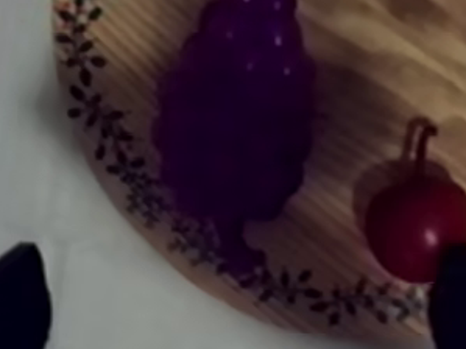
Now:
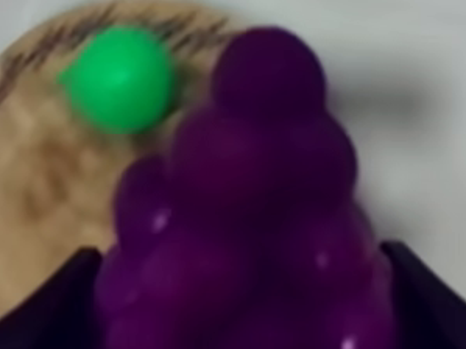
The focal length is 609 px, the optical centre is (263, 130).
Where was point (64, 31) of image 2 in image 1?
out of view
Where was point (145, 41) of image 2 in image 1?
out of view
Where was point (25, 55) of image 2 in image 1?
out of view
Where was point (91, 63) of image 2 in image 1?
out of view
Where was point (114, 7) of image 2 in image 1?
out of view
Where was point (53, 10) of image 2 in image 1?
out of view
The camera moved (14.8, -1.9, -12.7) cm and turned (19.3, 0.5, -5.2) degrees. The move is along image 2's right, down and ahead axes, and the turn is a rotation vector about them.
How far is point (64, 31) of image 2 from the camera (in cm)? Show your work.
Match in image 1: out of view, so can't triangulate
Depth ≈ 39.6 cm
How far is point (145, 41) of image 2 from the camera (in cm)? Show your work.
Match in image 1: out of view, so can't triangulate
Depth ≈ 34.6 cm
